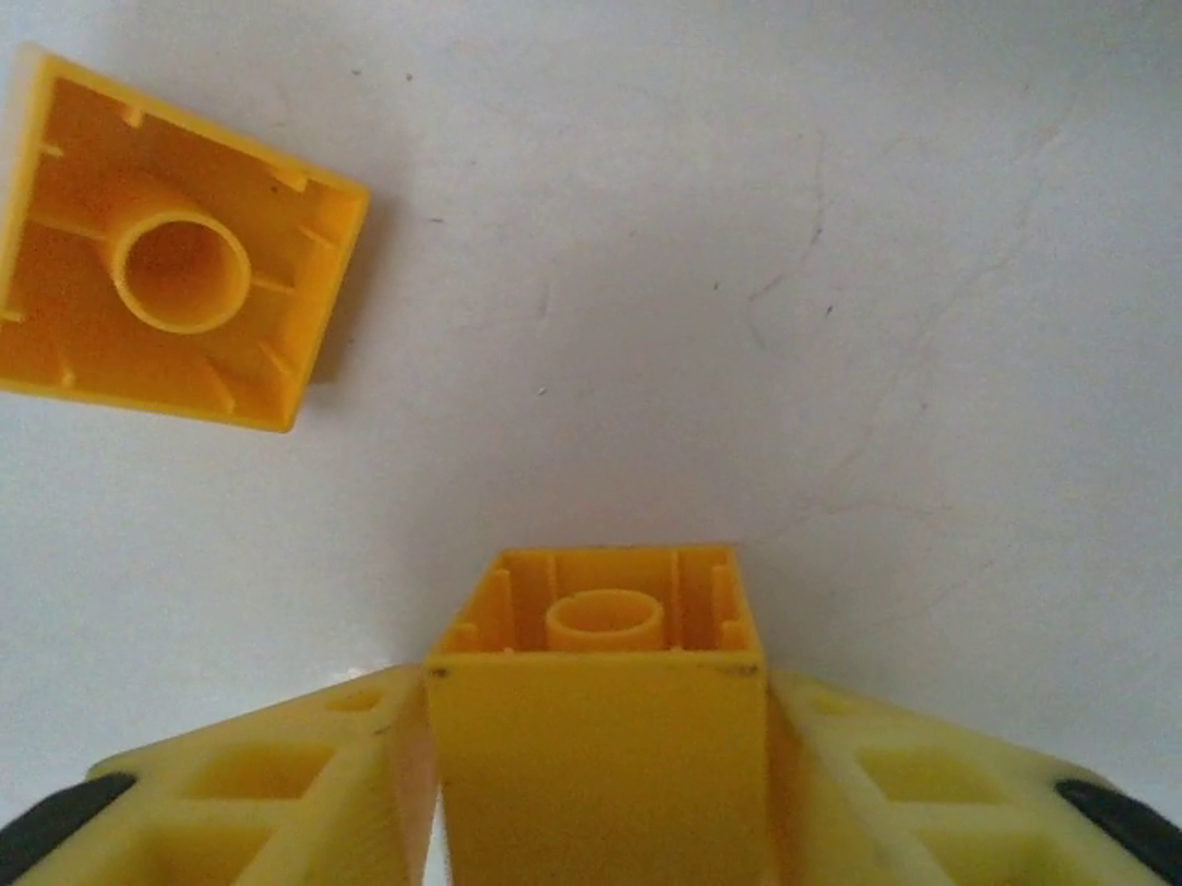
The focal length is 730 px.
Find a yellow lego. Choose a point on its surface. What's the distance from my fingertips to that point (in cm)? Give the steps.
Where the fingertips would meet: pixel (597, 702), depth ≈ 9.4 cm
Yellow lego: pixel (174, 250), depth ≈ 8.0 cm
Forward = object depth - fingertip depth = 8.0 - 9.4 = -1.4 cm
Right of the fingertips ≈ -4.7 cm
Down from the fingertips ≈ -5.5 cm
Total distance = sqrt(forward^2 + right^2 + down^2) = sqrt((-1.4)^2 + (-4.7)^2 + (-5.5)^2) = 7.4 cm
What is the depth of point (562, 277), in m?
0.09
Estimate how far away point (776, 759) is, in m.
0.08
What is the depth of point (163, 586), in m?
0.11
